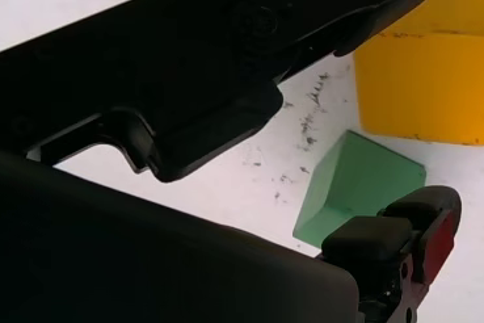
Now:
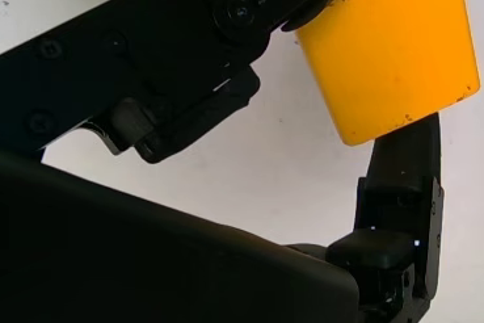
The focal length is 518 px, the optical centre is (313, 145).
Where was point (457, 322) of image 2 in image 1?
out of view
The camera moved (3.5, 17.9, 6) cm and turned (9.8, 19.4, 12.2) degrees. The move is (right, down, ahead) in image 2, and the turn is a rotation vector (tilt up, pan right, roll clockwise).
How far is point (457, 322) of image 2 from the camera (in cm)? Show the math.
Same point in image 1: out of view, so can't triangulate
Depth by eye ≈ 53.2 cm
